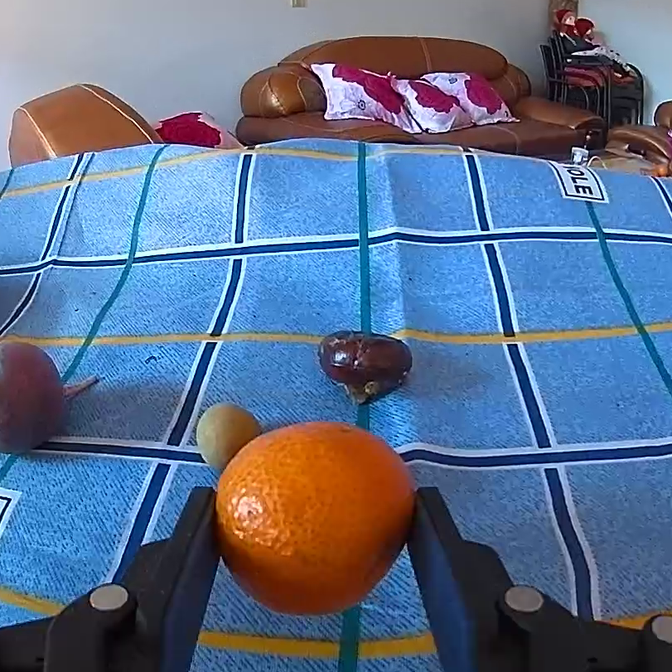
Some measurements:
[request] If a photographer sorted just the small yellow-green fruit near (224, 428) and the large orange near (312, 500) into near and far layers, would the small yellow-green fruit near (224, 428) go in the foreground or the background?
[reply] the background
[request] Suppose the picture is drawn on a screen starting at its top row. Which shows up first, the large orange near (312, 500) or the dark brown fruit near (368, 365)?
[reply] the dark brown fruit
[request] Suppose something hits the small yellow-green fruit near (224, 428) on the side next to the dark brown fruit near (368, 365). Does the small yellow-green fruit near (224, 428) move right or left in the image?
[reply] left
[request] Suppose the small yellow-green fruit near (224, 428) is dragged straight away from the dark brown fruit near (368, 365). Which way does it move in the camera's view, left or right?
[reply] left
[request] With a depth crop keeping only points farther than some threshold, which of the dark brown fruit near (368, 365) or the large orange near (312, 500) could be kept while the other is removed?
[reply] the dark brown fruit
